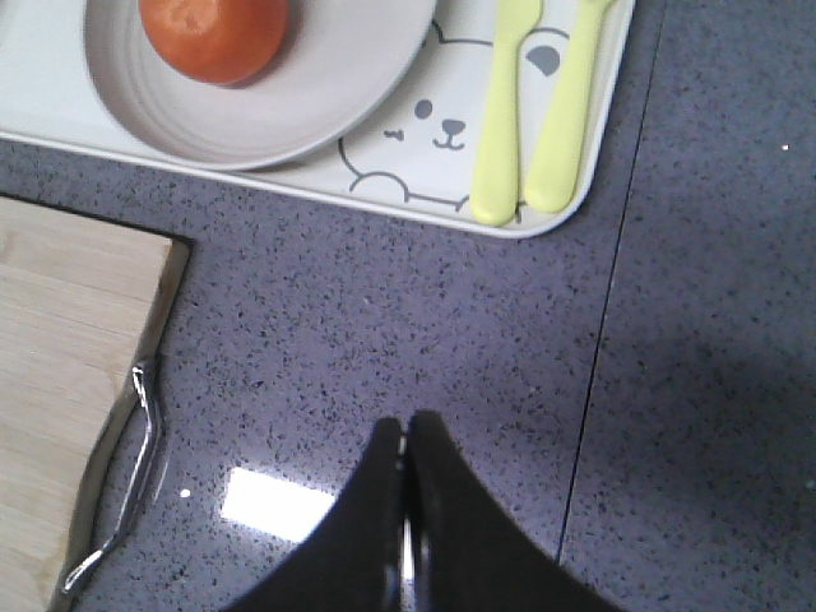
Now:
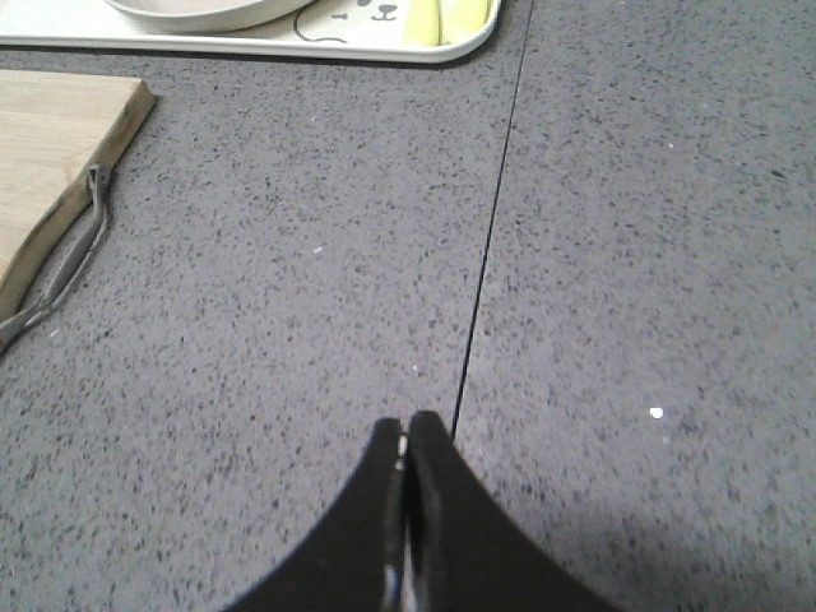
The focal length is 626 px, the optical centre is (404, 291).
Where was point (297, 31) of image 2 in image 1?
[344, 156]
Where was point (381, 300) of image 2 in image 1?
hidden
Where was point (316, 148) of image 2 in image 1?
[374, 347]
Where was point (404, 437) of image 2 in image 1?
on the gripper
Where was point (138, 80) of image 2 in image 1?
[168, 240]
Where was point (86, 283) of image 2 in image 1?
[152, 504]
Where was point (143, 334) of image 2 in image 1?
[215, 579]
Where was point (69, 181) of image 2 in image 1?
[116, 392]
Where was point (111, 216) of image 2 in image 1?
[164, 416]
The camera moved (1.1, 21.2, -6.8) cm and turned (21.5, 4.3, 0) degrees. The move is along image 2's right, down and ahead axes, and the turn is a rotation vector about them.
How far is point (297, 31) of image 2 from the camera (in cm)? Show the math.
In image 1: (344, 156)
Lens distortion: small
Without the rotation = (344, 156) rotated by (-21.5, -4.3, 0) degrees = (296, 394)
Disparity in y = 394 - 31 = 363 px
Pixels from centre = 394 - 291 = 103 px
Depth = (focal length × move down - pixels from centre × move ahead) / disparity = (626 × 21.2 - 103 × (-6.8)) / 363 = (13271.2 - (-700.4)) / 363 = 13971.6 / 363 = 38.5 cm
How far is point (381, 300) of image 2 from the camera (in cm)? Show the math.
In image 1: hidden, so can't triangulate
Estimated depth ≈ 27.8 cm
